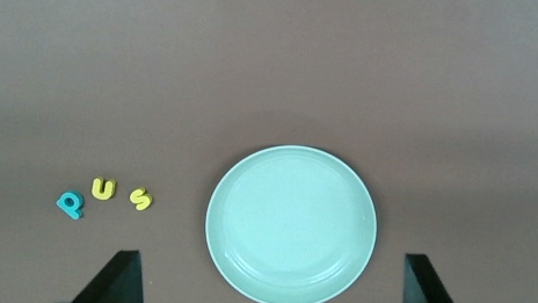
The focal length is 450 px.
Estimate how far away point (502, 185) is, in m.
0.54
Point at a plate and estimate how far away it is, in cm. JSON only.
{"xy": [292, 214], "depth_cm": 53.8}
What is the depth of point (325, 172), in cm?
53.0
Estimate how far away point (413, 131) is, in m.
0.53
